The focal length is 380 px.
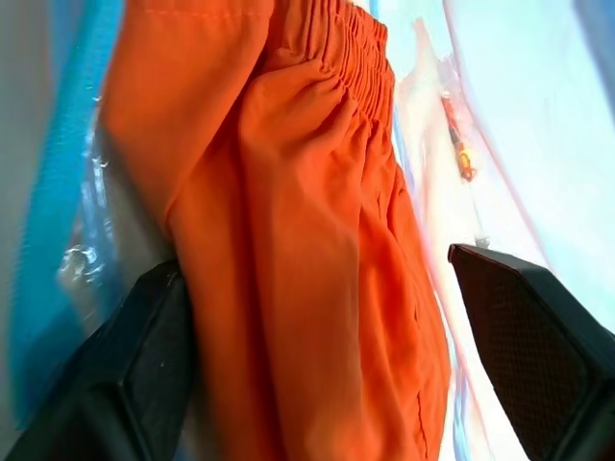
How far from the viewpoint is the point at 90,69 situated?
0.252ft

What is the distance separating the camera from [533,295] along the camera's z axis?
0.226 ft

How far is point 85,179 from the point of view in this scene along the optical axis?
7.7cm

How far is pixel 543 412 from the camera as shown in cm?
6.6

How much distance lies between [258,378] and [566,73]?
681 millimetres

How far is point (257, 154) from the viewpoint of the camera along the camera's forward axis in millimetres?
88

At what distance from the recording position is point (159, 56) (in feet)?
0.273

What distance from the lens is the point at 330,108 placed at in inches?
4.42

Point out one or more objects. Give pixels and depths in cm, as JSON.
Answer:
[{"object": "orange cloth", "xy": [289, 289], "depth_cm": 8.2}]

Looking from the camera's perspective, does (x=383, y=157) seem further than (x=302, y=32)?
Yes

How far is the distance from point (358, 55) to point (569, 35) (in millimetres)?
618

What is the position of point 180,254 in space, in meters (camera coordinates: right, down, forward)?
(-0.026, 0.005, 0.080)

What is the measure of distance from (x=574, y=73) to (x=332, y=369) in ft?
2.209

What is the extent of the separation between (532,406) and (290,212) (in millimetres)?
60

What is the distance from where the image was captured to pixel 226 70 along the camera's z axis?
0.089 meters

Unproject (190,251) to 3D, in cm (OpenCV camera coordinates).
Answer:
(-2.4, 0.4, 8.0)

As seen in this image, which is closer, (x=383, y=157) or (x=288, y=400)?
(x=288, y=400)
